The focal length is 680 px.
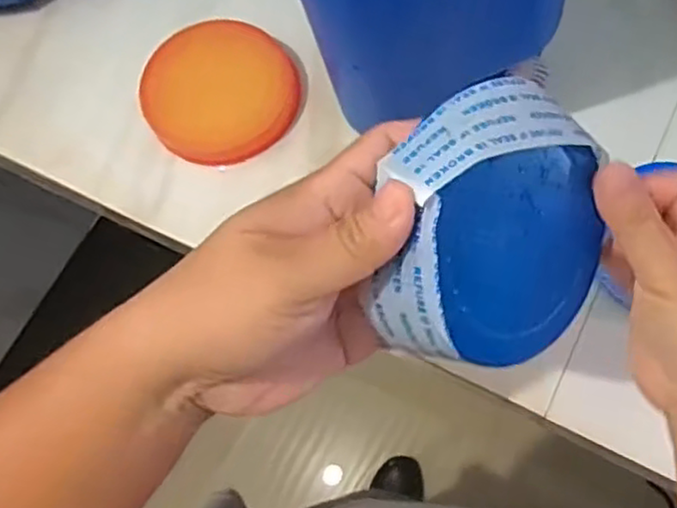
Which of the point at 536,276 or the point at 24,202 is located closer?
the point at 536,276

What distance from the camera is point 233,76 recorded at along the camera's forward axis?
551 millimetres

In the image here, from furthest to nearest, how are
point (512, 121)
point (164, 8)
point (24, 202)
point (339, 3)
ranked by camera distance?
point (24, 202), point (164, 8), point (339, 3), point (512, 121)

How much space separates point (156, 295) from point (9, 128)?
412mm

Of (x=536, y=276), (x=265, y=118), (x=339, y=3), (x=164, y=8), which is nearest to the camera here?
(x=536, y=276)

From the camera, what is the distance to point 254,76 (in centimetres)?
55.4

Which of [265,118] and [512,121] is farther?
[265,118]

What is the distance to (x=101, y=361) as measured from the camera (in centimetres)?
29.3

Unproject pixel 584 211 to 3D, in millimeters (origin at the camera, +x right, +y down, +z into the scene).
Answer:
(119, -20, 310)

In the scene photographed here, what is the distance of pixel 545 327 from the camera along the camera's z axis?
0.306 metres

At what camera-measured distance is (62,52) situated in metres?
0.635

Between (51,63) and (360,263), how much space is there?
1.578ft

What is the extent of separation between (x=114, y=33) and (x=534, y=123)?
46.5 centimetres

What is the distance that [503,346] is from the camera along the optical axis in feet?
0.959

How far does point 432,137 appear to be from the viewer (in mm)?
268

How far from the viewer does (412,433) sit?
1.723 metres

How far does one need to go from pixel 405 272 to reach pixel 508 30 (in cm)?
20.8

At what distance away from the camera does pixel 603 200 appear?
0.305 m

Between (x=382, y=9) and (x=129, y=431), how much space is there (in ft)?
0.785

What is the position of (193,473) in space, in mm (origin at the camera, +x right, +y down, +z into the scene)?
(-324, 524, 1774)

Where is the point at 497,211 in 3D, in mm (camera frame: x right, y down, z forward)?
(68, -18, 280)

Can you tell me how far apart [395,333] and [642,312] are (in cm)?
12.5
